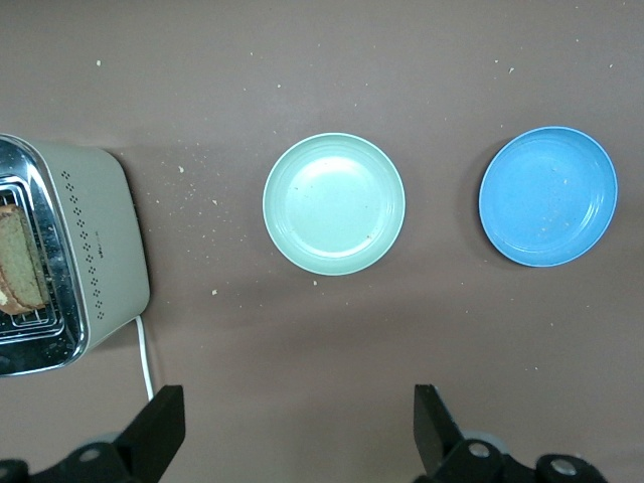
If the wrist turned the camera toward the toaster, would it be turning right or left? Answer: left
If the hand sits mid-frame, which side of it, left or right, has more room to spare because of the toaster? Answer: right
